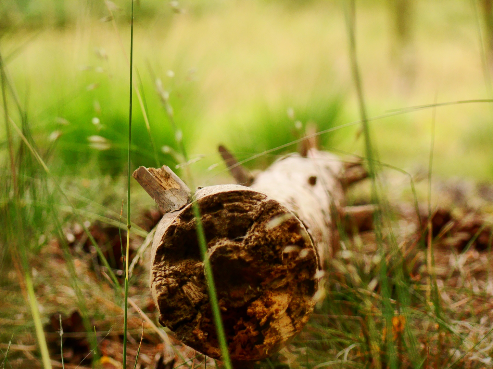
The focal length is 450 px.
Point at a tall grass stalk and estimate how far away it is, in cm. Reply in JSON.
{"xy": [69, 202], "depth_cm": 35.5}
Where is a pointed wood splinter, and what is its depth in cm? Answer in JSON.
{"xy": [163, 187], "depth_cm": 38.8}
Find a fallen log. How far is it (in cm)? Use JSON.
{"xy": [246, 251], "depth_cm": 36.5}
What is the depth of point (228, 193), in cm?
37.2
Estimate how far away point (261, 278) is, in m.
0.37
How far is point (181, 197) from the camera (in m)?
0.38
